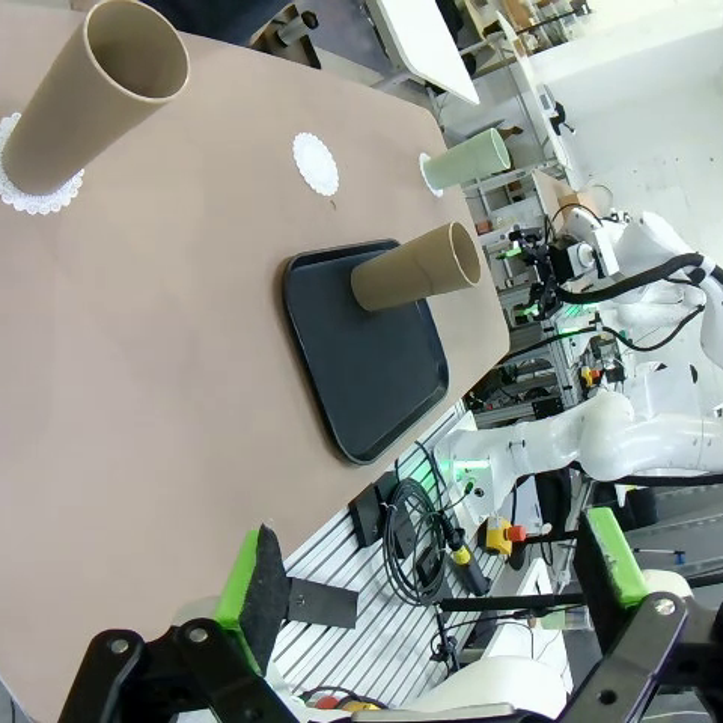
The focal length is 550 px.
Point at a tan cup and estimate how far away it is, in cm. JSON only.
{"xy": [119, 48], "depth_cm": 30.8}
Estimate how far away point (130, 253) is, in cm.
43.6
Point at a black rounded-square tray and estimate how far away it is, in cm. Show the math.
Pixel: (377, 369)
Edge pixels: (337, 249), (399, 435)
Size in pixels = sqrt((399 - 337)^2 + (435 - 249)^2) = 196 px
Physical size: about 26.2 cm
Distance from the camera = focal length * physical size / size in pixels = 550 * 26.2 / 196 = 73.5 cm
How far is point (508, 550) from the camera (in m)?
1.227
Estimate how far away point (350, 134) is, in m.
0.822
